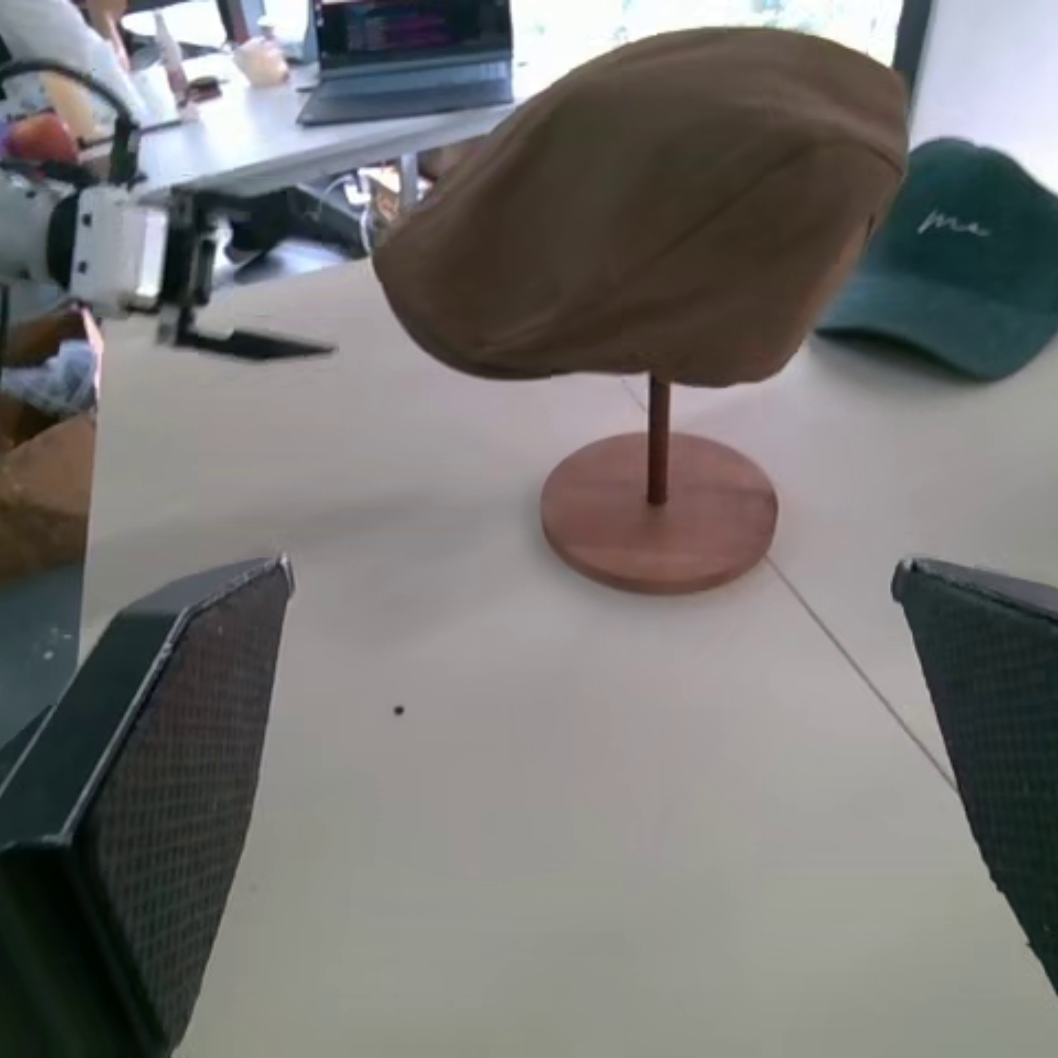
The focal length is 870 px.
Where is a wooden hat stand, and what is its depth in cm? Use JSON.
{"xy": [684, 538], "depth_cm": 49.4}
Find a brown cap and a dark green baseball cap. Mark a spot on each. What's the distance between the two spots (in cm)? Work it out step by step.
Brown cap: at (664, 219), depth ≈ 35.2 cm
Dark green baseball cap: at (977, 265), depth ≈ 66.9 cm
Difference across the image ≈ 32.5 cm
Depth difference = 66.9 − 35.2 = 31.7 cm
Straight-line distance = √(difference across the image² + depth difference²) = √(32.5² + 31.7²) = 45.4 cm
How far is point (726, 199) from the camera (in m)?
0.345
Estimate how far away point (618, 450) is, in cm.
56.1
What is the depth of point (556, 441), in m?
0.587
